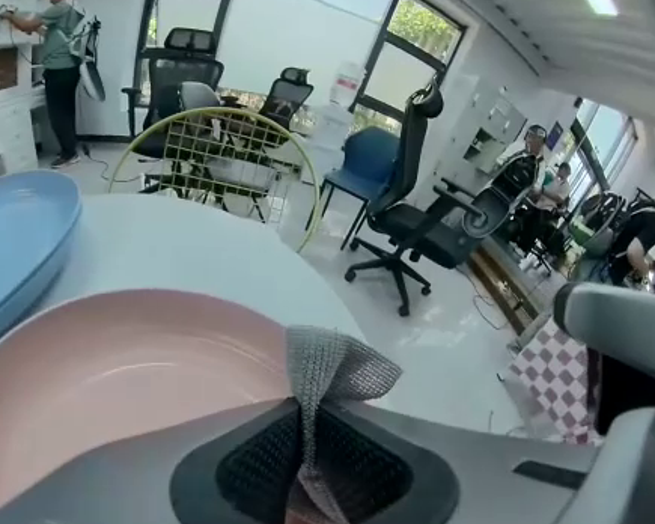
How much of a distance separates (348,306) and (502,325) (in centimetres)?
152.9

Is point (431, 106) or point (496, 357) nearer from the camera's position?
point (431, 106)

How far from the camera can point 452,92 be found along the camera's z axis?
217.7cm

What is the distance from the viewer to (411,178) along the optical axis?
125.6 centimetres

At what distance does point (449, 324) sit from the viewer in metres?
1.448

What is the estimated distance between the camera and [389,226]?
1202 mm

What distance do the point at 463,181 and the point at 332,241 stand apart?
202.3 centimetres

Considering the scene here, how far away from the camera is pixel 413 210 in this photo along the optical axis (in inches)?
55.59

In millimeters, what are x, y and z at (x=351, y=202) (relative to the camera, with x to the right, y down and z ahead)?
(261, -637, 2427)

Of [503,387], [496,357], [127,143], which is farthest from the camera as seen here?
[127,143]

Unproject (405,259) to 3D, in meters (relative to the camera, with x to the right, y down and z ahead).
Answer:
(0.651, -0.024, 1.871)

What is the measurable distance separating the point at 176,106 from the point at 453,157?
266.2 centimetres

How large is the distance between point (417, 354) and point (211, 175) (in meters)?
1.342

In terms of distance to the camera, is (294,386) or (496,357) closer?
(294,386)

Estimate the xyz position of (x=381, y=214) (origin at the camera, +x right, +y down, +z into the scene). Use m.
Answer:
(0.295, -0.259, 1.233)

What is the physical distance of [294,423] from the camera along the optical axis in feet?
0.246

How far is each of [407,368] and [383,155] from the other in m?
1.408

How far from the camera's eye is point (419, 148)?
123.0 centimetres

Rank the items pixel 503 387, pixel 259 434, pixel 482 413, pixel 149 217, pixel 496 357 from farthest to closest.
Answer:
pixel 496 357 > pixel 503 387 > pixel 482 413 > pixel 149 217 > pixel 259 434

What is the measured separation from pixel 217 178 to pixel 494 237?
3428 millimetres

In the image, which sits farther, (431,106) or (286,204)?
(286,204)

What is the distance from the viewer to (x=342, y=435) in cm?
7.2

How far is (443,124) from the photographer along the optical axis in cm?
228.3
